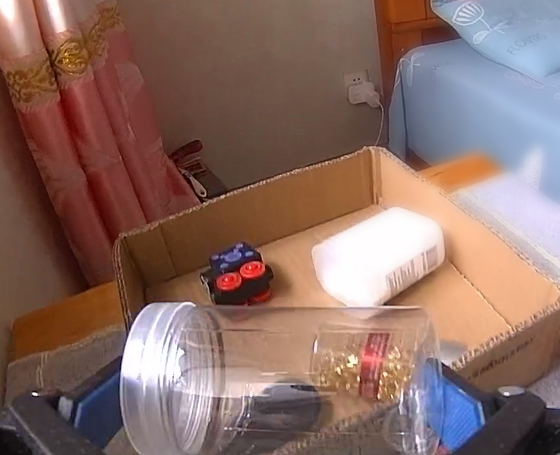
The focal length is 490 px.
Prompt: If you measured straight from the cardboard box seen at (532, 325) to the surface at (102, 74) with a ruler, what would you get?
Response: 68cm

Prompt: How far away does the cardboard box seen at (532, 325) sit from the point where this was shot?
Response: 24cm

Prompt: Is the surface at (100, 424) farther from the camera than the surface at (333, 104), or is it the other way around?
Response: the surface at (333, 104)

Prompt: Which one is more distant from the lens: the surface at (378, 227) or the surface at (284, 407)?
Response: the surface at (378, 227)

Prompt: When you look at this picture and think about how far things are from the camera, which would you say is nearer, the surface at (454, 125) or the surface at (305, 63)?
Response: the surface at (454, 125)

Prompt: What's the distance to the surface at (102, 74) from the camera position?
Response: 69cm

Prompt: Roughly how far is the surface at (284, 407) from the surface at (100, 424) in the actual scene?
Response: 5cm

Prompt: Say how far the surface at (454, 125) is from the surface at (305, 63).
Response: 52cm

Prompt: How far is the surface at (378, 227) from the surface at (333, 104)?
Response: 122cm

